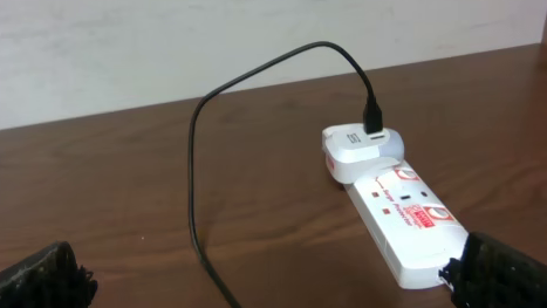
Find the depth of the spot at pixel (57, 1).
around 50.1cm

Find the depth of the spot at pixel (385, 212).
around 31.7cm

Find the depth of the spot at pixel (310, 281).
around 29.8cm

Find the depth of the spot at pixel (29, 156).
around 51.1cm

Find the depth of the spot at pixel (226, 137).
around 49.6cm

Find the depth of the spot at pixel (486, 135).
around 44.2cm

